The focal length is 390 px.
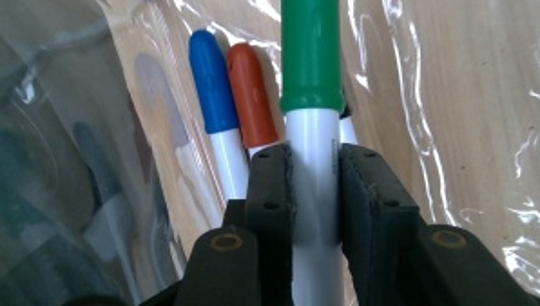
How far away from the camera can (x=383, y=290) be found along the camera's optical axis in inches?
3.00

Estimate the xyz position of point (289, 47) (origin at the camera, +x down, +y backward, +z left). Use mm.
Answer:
(-29, -109, -5)

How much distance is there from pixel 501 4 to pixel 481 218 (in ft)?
0.297

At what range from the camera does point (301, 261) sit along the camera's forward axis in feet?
0.308

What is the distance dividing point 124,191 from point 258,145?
0.092 m

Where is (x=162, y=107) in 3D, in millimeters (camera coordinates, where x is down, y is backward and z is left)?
(-23, -200, 54)

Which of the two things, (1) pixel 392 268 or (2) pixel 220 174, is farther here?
(2) pixel 220 174

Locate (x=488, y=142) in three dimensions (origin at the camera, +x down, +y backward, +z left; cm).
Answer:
(-0.5, -16.5, -9.3)

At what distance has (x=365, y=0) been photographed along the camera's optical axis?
167 mm

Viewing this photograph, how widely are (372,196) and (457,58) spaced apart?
11.4 centimetres

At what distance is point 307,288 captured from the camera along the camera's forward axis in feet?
0.303

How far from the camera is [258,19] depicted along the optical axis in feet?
0.590

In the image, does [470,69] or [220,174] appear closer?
[470,69]

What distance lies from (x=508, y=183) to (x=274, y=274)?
0.136 meters

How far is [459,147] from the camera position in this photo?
16.9 cm

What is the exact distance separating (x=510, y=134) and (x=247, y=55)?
4.61 inches

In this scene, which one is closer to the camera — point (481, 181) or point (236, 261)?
point (236, 261)

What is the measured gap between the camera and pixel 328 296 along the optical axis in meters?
0.092

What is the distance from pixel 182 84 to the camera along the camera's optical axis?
19.5cm

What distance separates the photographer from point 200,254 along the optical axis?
2.69 inches

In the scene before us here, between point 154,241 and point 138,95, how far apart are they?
8.0 cm
